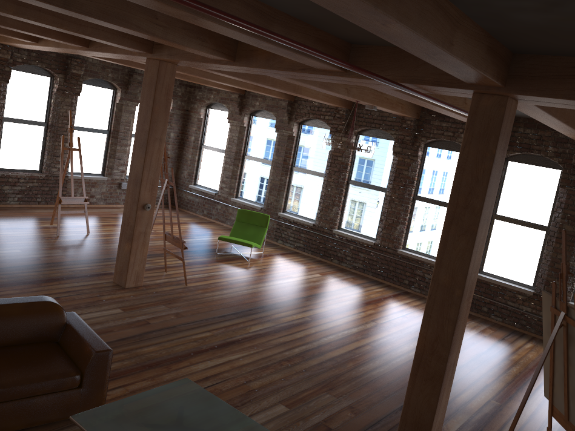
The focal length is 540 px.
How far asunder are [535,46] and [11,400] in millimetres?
4464

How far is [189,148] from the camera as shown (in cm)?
1354

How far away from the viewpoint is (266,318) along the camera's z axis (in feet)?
23.6

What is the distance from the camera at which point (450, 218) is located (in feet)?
14.9

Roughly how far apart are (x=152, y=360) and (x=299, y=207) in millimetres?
6620

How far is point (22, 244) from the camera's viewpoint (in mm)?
8406

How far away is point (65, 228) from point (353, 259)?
5466mm

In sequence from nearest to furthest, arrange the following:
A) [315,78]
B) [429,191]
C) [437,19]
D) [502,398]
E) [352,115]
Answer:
[437,19] < [315,78] < [502,398] < [429,191] < [352,115]

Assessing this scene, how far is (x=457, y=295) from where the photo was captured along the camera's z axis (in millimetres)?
4509

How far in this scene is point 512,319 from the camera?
29.0 ft

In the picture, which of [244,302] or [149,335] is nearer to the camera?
[149,335]

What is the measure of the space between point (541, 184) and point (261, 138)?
6.08m

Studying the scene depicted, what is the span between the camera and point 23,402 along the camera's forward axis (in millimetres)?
3887

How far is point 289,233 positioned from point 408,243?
8.74ft

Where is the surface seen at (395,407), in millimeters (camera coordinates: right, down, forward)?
(1070, 1906, 5407)

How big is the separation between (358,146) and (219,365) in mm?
3832

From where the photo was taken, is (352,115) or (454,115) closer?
(454,115)

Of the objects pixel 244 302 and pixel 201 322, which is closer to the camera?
pixel 201 322

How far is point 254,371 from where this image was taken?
5.59m

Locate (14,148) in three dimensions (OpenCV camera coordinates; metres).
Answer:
(-5.42, -1.33, 10.62)

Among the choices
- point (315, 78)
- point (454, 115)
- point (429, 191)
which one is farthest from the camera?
point (429, 191)

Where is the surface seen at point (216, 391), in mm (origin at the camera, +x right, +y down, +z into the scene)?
(-660, 1636, 5065)

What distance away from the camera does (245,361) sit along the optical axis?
581 centimetres
